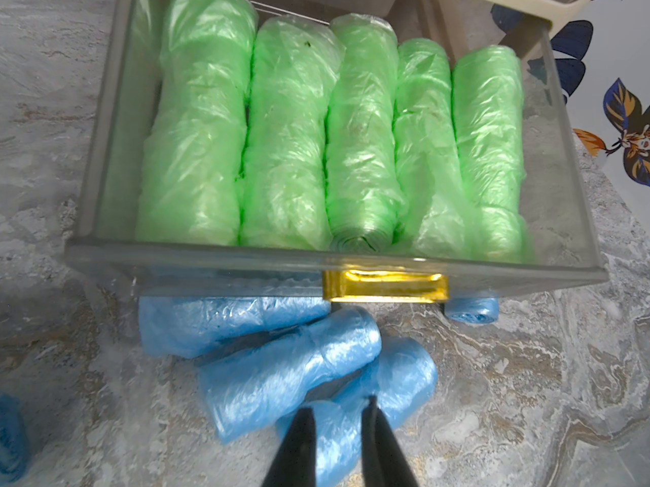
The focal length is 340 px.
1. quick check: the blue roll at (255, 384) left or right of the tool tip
left
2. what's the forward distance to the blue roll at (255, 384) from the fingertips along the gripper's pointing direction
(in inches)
2.4
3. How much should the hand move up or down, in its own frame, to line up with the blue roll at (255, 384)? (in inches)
down 2.1
